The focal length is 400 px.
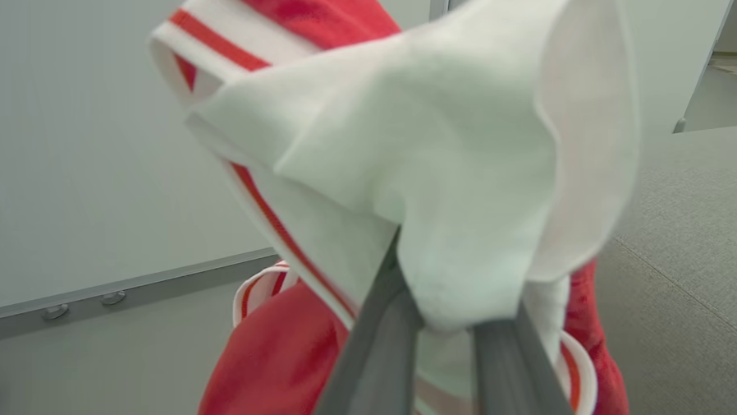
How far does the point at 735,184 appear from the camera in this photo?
19.09 inches

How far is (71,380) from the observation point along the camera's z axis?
0.669 metres

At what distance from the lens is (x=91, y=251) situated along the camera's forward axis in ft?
2.289

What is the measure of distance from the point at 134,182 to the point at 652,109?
128.4cm

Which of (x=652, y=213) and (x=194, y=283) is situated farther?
(x=194, y=283)

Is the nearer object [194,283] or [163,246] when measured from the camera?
[163,246]

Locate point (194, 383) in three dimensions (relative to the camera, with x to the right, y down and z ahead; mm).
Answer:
(-262, 267, 661)

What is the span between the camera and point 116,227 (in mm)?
692

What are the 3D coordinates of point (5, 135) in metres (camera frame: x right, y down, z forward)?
(-0.472, -0.095, 0.573)

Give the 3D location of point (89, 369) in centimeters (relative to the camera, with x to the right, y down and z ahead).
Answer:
(-42.7, 24.9, 68.3)

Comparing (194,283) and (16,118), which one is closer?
(16,118)

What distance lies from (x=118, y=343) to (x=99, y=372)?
54mm

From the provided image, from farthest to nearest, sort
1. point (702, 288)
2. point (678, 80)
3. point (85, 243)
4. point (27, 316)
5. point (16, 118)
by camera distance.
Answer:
point (678, 80), point (27, 316), point (85, 243), point (16, 118), point (702, 288)

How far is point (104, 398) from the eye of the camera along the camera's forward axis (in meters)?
0.642

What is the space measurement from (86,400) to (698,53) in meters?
1.599

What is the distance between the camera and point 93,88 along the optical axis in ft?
1.908

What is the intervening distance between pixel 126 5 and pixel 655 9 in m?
1.093

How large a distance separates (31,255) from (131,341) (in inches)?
7.82

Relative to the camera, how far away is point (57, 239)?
0.669 metres

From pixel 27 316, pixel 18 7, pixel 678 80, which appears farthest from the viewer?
pixel 678 80

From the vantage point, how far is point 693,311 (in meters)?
0.361

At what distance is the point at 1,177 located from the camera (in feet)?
1.958

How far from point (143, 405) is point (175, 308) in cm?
18.9
